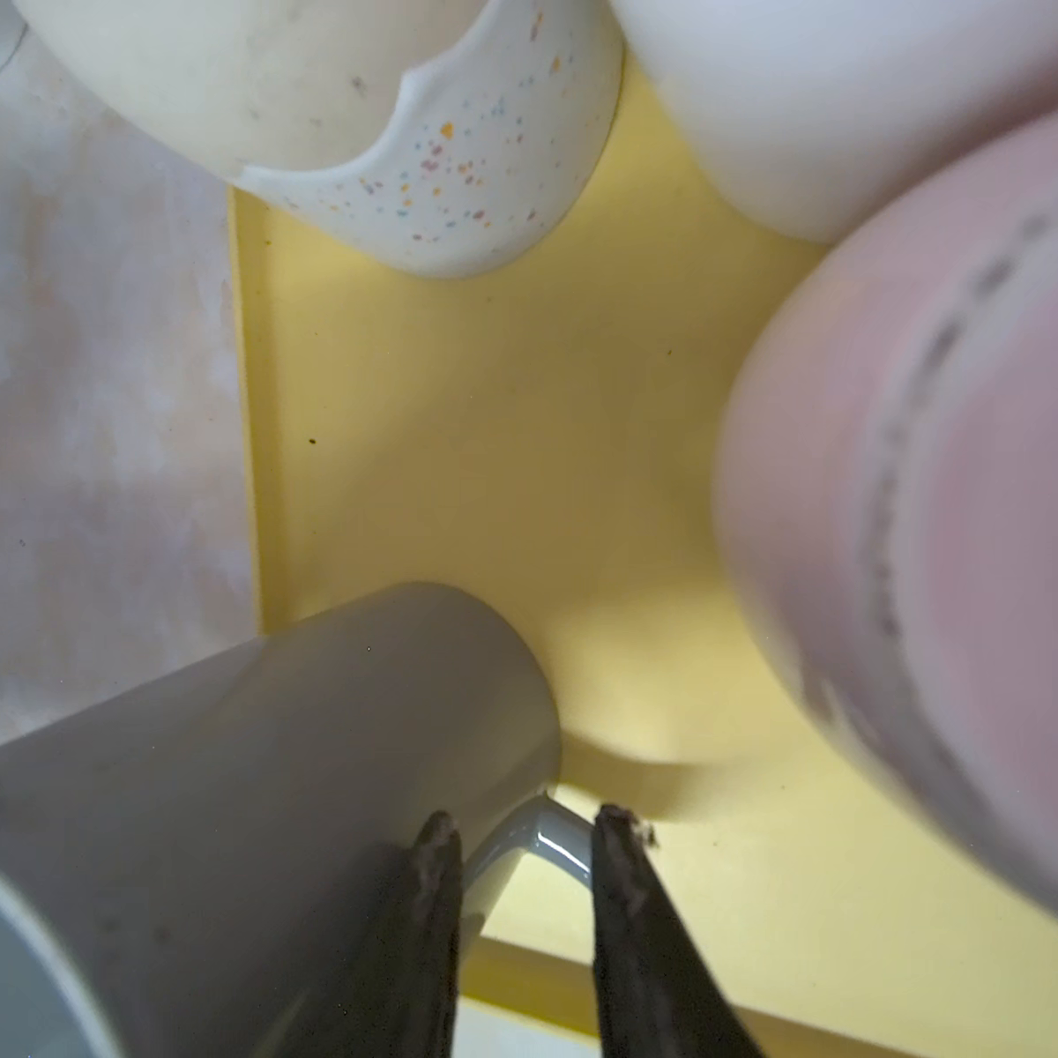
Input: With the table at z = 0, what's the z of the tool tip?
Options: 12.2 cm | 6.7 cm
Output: 6.7 cm
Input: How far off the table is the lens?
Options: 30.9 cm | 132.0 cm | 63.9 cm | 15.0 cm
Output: 15.0 cm
